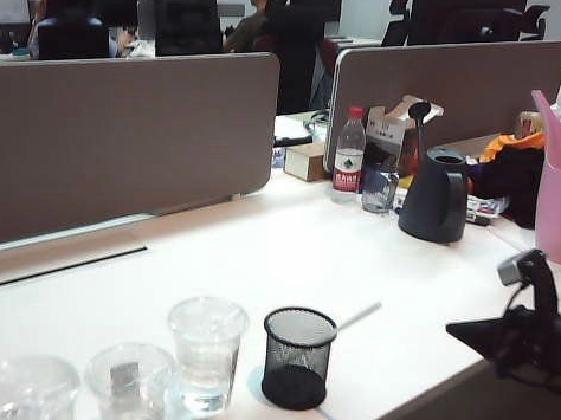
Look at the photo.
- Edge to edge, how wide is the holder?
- 7.8 cm.
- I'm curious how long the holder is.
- 12.6 cm.
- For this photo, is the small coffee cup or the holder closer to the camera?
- The small coffee cup.
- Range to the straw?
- 79.4 cm.
